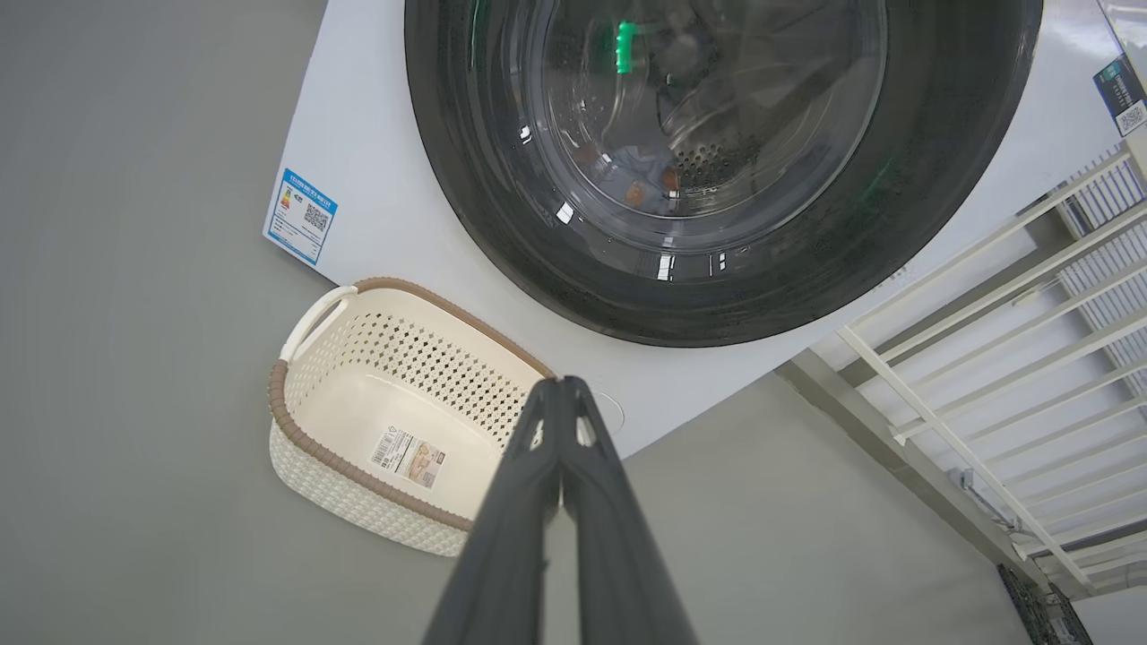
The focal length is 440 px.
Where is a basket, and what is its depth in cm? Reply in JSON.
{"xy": [400, 382], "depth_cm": 54.7}
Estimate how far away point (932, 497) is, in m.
1.438
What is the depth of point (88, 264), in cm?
41.1
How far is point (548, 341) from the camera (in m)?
0.548
